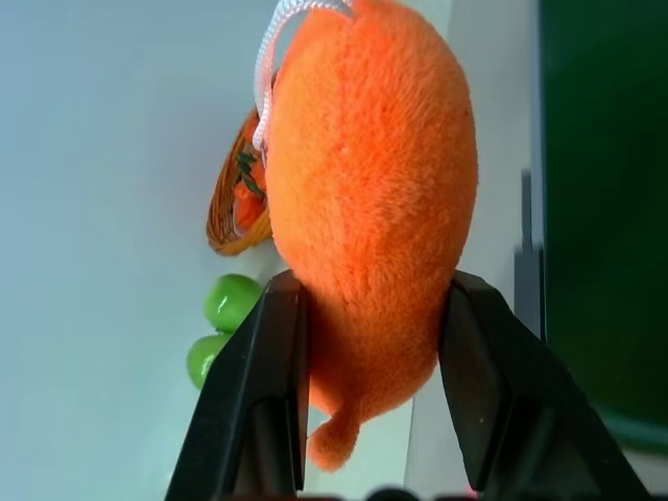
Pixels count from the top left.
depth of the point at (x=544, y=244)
201 millimeters
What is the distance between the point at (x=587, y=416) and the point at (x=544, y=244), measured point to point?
156 millimeters
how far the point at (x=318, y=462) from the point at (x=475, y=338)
47 millimeters
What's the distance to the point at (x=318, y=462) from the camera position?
91 millimeters
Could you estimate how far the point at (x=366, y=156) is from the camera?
72 millimeters
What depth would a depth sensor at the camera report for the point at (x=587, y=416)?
62 millimeters
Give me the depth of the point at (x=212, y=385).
65 millimeters
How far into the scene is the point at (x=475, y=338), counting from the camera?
70 millimeters
